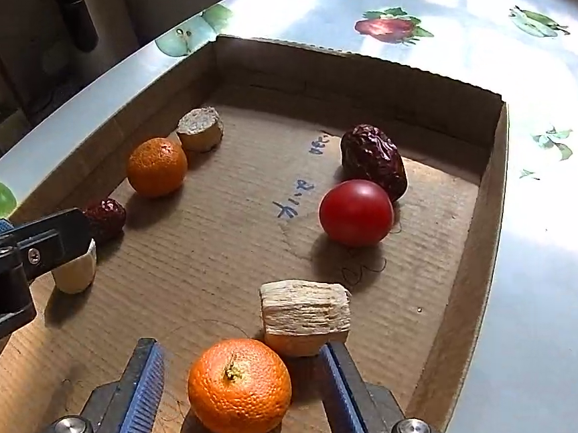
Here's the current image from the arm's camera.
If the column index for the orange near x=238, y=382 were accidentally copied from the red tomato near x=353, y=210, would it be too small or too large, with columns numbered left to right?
too large
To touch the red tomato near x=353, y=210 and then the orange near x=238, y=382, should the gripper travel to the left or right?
left
